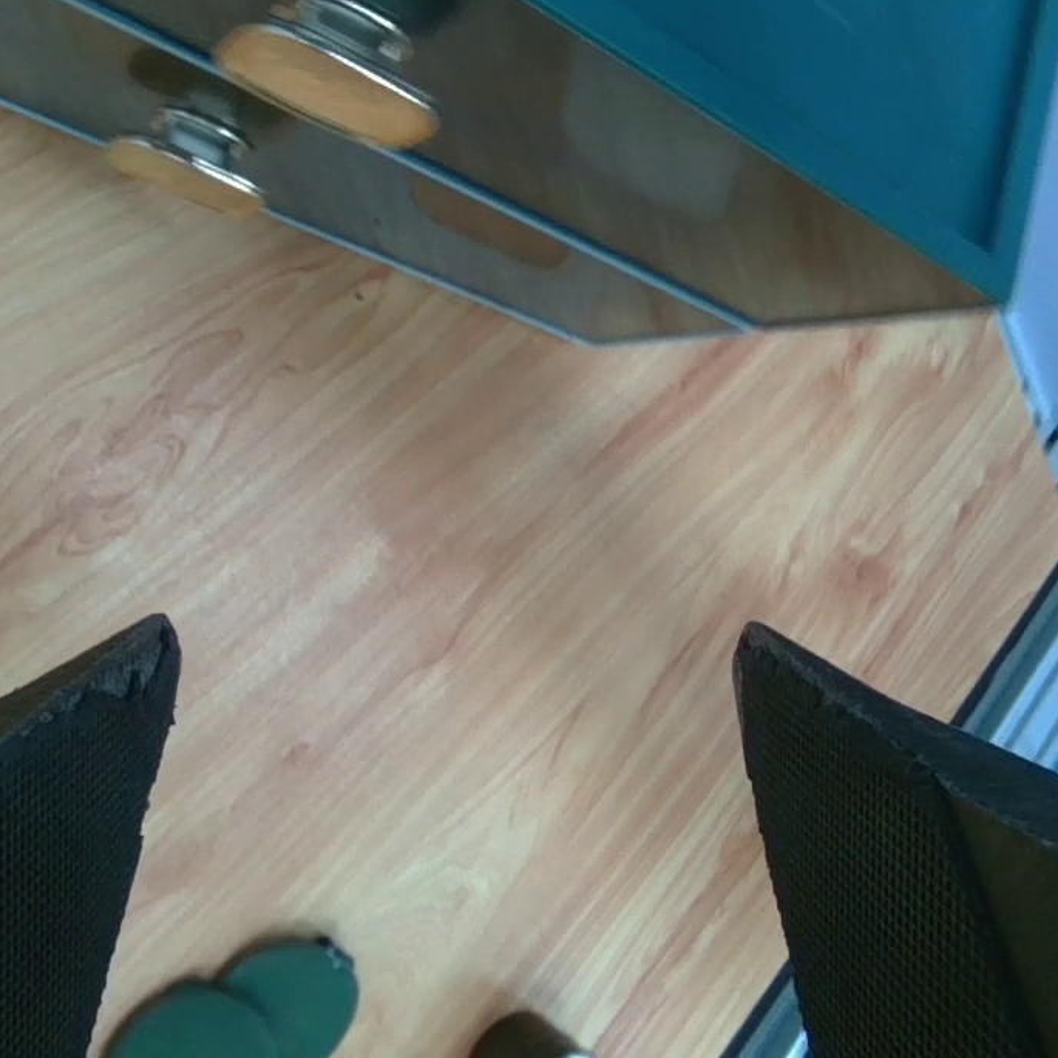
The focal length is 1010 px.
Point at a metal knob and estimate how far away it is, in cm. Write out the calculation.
Pixel: (323, 51)
Endpoints: (259, 22), (435, 109)
Span in the image = √((435 − 259)² + (109 − 22)²) = 196 px
Actual span ≈ 3.3 cm
Depth = focal length × actual span ÷ span in the image = 1010 × 3.3 ÷ 196 = 17.0 cm
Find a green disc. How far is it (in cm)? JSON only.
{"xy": [289, 978], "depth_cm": 31.8}
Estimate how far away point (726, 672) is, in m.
0.43
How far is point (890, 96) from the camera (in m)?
0.21
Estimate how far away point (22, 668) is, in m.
0.28
